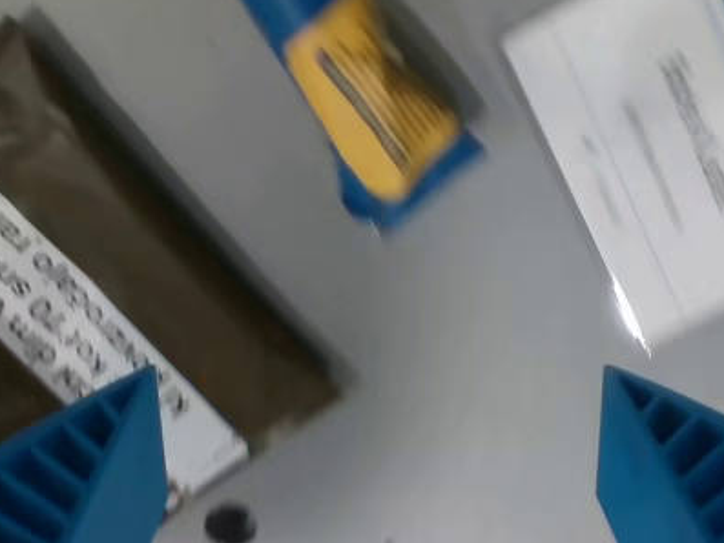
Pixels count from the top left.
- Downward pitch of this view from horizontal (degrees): 71°
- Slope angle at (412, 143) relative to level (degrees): 29°
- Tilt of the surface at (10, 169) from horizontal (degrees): 6°
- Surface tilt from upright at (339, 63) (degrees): 85°
